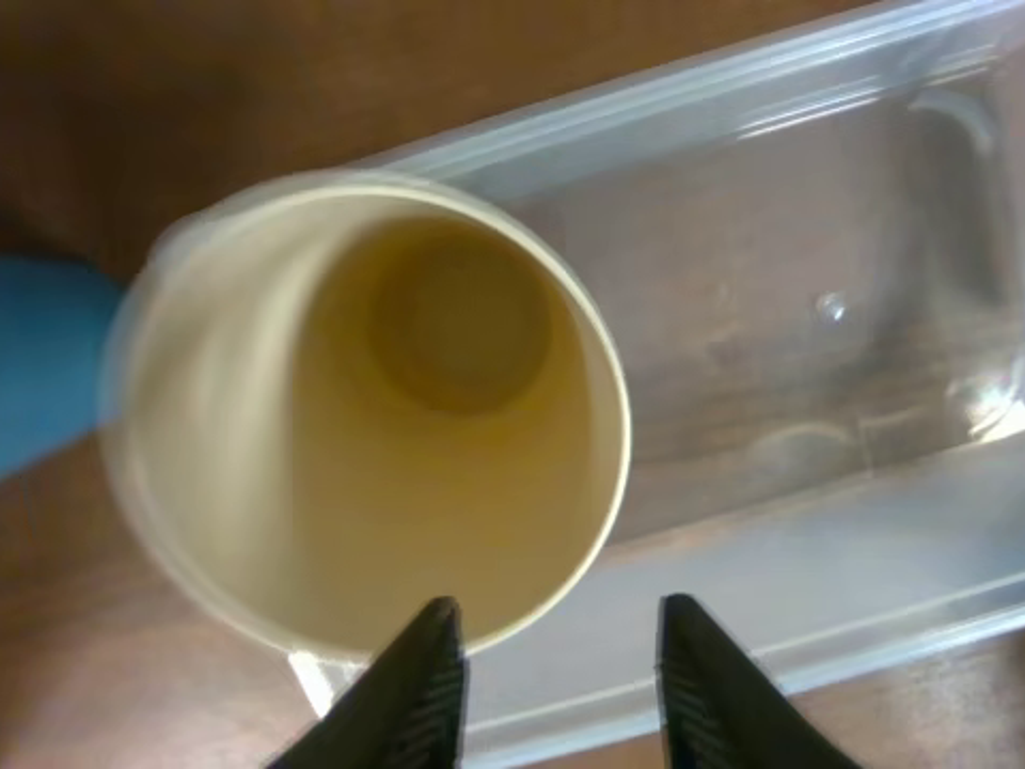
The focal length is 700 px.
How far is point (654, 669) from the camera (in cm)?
23.8
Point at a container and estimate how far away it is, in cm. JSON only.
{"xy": [929, 477], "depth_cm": 30.3}
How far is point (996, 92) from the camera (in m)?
0.275
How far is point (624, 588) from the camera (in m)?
0.315
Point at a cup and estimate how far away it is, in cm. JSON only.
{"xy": [278, 490], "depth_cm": 15.1}
